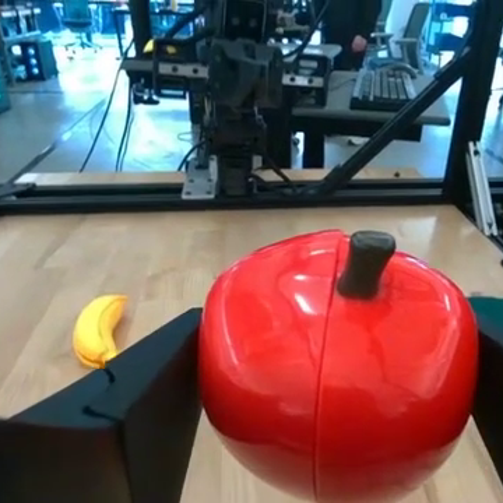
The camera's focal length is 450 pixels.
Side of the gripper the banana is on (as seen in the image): left
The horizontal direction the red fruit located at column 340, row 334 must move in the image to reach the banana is left.
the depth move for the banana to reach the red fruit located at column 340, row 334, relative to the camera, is closer
